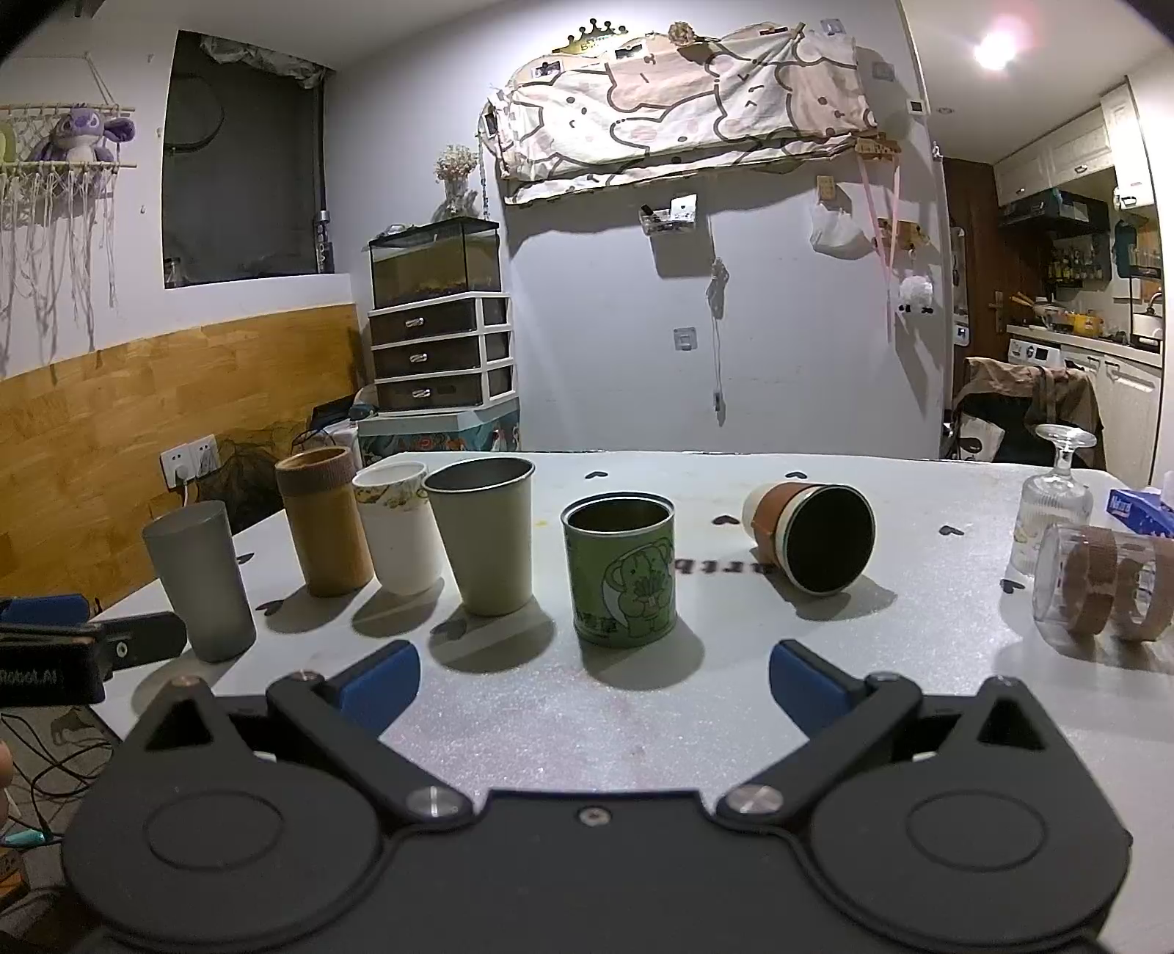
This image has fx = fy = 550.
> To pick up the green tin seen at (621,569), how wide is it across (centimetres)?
Around 6.7cm.
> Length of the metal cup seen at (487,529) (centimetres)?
Around 12.1cm.
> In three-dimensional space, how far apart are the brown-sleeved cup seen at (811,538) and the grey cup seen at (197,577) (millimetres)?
Around 447mm.
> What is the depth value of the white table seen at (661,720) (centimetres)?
Around 27.8cm.
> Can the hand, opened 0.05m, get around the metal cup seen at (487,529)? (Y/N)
N.
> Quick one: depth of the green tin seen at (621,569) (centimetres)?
Around 32.7cm.
